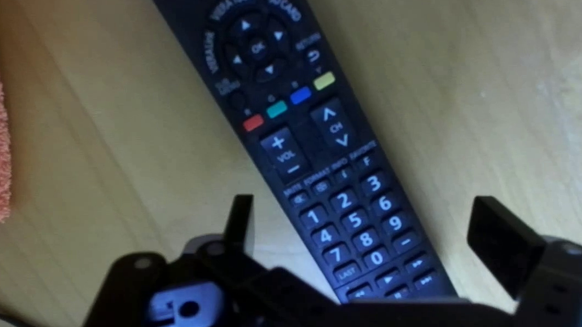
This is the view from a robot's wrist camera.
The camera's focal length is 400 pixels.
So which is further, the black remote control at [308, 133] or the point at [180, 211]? The point at [180, 211] is more distant.
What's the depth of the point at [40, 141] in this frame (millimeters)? Looks like 178 millimeters.
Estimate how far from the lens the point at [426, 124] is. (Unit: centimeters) 19.1 centimeters from the camera.
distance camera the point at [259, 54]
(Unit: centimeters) Roughly 15.3 centimeters from the viewpoint.
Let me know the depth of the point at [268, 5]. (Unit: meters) About 0.149 meters.
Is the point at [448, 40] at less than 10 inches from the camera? Yes
